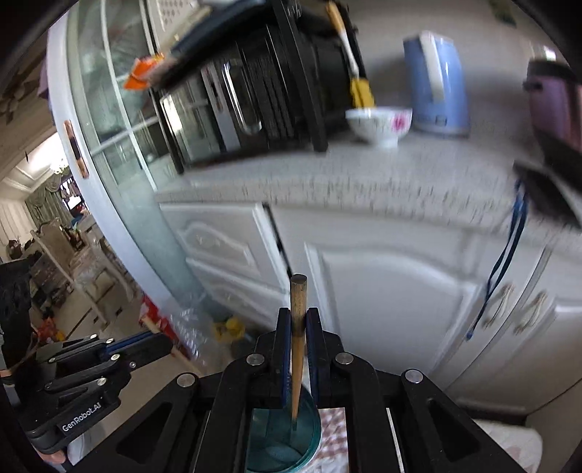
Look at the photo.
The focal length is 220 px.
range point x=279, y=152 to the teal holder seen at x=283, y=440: 0.50 m
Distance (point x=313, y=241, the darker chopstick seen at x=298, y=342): 0.28 m
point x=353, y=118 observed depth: 0.32 m
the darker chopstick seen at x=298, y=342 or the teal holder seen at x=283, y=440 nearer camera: the darker chopstick
